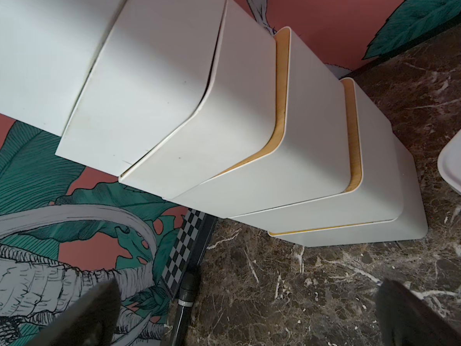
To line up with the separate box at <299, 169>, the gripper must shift right.
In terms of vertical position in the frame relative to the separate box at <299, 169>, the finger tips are further down.
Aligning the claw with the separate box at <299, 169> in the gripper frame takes 4.2 cm right and 2.3 cm down.
